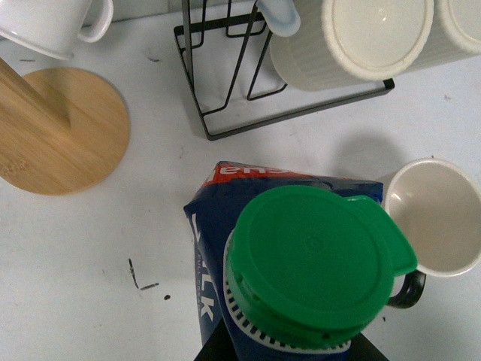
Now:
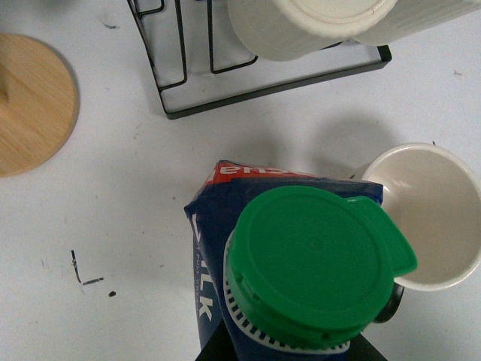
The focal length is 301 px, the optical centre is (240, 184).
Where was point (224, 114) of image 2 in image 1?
[256, 136]
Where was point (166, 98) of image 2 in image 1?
[207, 122]
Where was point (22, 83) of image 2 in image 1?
[82, 111]
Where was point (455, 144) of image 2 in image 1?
[450, 158]
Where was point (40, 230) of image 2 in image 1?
[100, 242]
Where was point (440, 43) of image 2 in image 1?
[432, 73]
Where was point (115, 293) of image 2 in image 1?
[169, 297]
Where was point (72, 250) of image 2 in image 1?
[129, 259]
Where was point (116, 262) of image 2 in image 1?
[169, 268]
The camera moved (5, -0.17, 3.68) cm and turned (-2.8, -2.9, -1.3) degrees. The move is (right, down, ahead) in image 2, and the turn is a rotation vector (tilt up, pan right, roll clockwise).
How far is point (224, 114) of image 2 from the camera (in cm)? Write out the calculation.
In image 1: (256, 136)
Lens distortion: small
With the camera's turn undone = (256, 136) rotated by (2.8, 2.9, 1.3) degrees = (273, 121)
Parallax in x = 273 - 224 = 49 px
Pixels from centre = 273 - 240 = 33 px
Depth = (focal length × move right - pixels from centre × move ahead) / parallax = (301 × 5 - 33 × 3.68) / 49 = (1505 - 121.44) / 49 = 1383.56 / 49 = 28.2 cm
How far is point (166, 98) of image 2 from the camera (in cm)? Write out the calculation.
In image 1: (207, 122)
Lens distortion: small
With the camera's turn undone = (207, 122) rotated by (2.8, 2.9, 1.3) degrees = (224, 106)
Parallax in x = 224 - 166 = 58 px
Pixels from centre = 224 - 240 = -16 px
Depth = (focal length × move right - pixels from centre × move ahead) / parallax = (301 × 5 - (-16) × 3.68) / 58 = (1505 - (-58.88)) / 58 = 1563.88 / 58 = 27.0 cm
